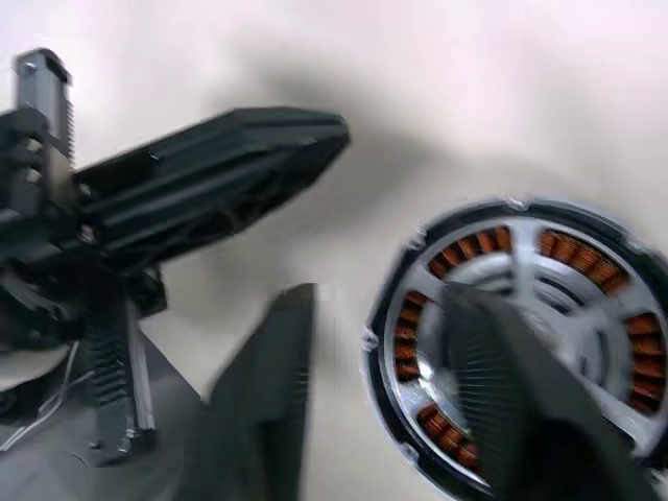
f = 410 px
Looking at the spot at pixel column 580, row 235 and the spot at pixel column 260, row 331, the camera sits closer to the spot at pixel column 260, row 331.
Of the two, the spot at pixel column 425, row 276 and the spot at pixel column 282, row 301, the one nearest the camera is the spot at pixel column 282, row 301.
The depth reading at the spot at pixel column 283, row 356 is 6.8 cm.
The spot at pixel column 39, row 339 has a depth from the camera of 12.6 cm.
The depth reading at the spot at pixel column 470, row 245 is 10.8 cm.
